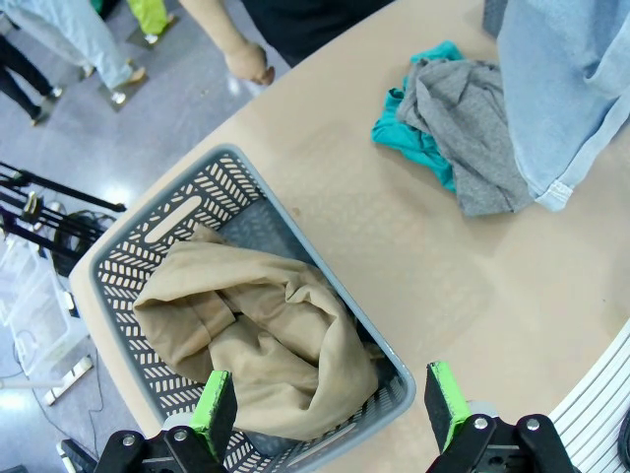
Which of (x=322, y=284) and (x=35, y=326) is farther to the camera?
(x=35, y=326)

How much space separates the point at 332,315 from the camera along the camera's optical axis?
0.316 m

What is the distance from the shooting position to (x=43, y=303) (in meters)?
1.534

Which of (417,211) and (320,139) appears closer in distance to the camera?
(417,211)

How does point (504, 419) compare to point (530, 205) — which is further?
point (530, 205)

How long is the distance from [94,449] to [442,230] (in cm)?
186.7

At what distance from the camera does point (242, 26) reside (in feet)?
5.634

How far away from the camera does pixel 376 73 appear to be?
0.473 metres

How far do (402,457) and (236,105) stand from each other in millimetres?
1549

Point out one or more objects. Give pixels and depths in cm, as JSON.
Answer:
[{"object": "teal tee", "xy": [413, 137], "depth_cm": 40.1}]

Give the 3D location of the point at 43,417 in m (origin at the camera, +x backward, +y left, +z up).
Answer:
(-1.420, 1.539, -1.011)

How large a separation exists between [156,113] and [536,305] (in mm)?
1843

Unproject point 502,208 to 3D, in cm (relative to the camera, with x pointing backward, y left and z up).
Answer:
(-36.2, -21.1, 3.5)

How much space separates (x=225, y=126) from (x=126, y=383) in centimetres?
40.9

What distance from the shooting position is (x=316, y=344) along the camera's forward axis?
0.347m

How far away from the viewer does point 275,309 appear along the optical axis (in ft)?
1.230

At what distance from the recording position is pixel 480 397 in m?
0.352

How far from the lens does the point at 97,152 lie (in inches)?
67.17
